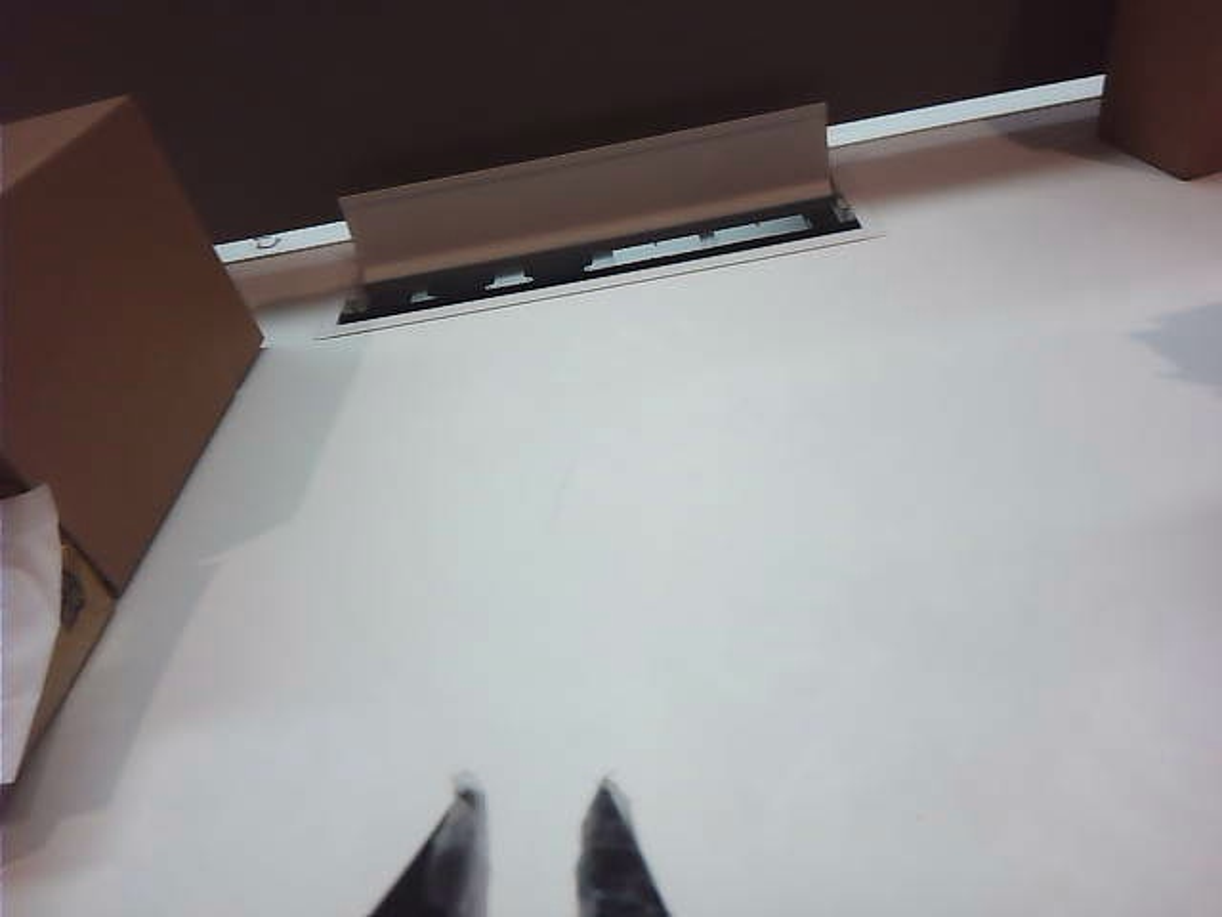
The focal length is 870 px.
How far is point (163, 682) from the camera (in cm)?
38.9
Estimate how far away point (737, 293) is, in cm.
56.5
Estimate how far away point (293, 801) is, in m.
0.331
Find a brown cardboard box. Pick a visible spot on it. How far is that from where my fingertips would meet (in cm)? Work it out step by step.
Where the fingertips would meet: at (540, 794), depth ≈ 9.6 cm
Brown cardboard box: at (128, 333), depth ≈ 47.0 cm
Forward = object depth - fingertip depth = 47.0 - 9.6 = 37.4 cm
Right of the fingertips ≈ -25.7 cm
Down from the fingertips ≈ -10.3 cm
Distance = sqrt(forward^2 + right^2 + down^2) = sqrt(37.4^2 + (-25.7)^2 + (-10.3)^2) = 46.5 cm
